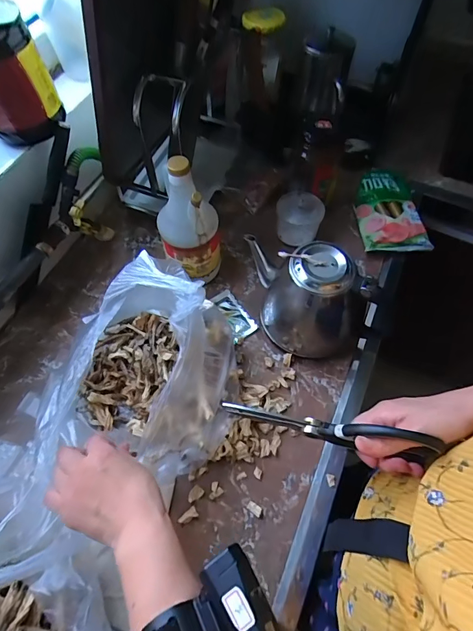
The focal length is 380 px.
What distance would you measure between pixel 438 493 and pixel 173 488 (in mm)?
317

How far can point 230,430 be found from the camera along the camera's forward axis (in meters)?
0.497

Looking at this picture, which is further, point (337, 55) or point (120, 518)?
point (337, 55)

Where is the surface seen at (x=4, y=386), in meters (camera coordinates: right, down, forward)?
(-0.337, 0.103, 0.546)

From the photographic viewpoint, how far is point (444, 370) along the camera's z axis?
1.061 meters

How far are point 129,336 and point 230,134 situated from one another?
1.490ft

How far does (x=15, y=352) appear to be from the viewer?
1.891ft

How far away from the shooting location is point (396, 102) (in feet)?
2.295

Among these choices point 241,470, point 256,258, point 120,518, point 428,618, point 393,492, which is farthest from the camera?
point 256,258

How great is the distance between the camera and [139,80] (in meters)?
0.512

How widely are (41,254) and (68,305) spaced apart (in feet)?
0.324

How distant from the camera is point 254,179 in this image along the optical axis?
723 mm

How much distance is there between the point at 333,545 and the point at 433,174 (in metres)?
0.719

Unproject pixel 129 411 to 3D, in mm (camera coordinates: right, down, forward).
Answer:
(-150, 134, 525)

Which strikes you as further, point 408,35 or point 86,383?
point 408,35

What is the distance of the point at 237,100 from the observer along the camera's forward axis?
73.6 centimetres

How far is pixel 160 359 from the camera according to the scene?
1.728 ft

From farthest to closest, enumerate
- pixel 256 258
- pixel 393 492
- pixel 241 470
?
pixel 256 258, pixel 241 470, pixel 393 492

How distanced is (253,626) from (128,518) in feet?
0.437

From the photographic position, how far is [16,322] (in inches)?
23.69

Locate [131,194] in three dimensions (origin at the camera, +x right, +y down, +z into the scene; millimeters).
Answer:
(-194, -223, 693)

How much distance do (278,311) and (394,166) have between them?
0.457 m

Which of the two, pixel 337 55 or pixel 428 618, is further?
pixel 337 55
